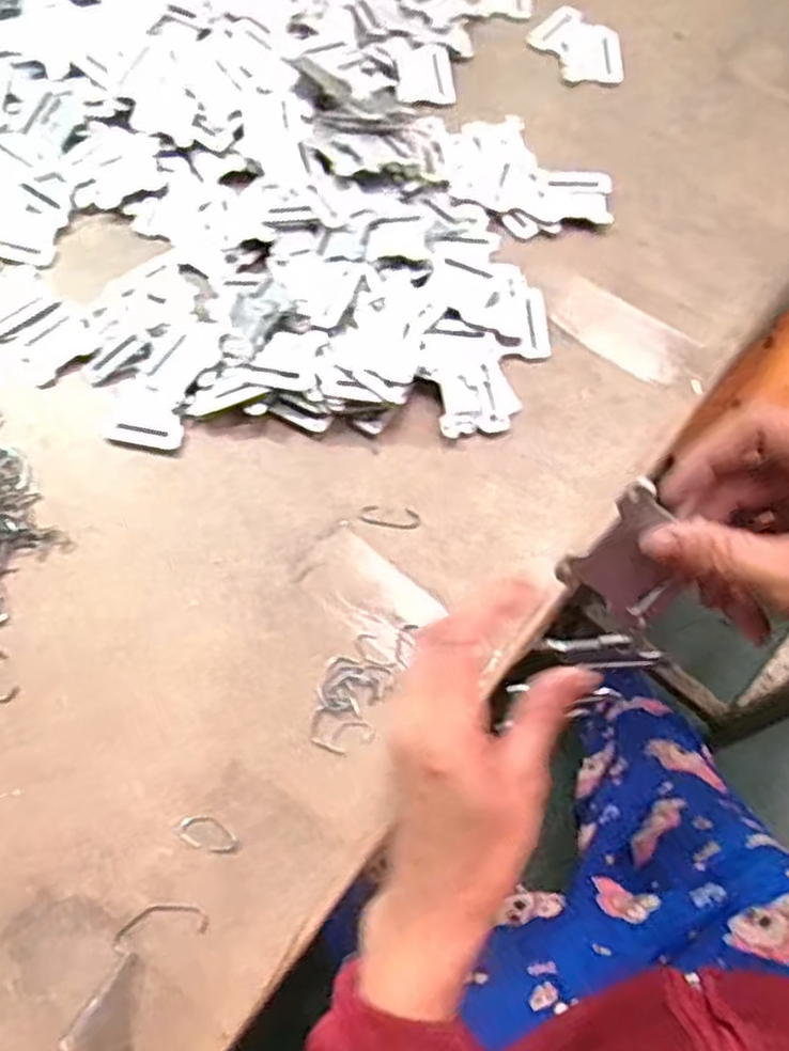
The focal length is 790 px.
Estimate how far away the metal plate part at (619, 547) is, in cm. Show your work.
Opposite edges: (655, 489), (568, 589)
Real size ≈ 5.0 cm
Size in the image = √((655 - 568)² + (589 - 489)²) = 133 px
Distance = focal length × real size / size in the image = 790 × 5.0 / 133 = 29.7 cm
